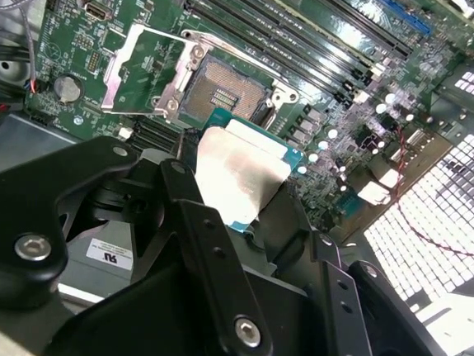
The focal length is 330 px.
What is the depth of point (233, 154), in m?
0.146
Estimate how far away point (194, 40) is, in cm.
23.6
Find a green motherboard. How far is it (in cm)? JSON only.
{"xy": [312, 68], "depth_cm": 24.6}
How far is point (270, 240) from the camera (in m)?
0.145
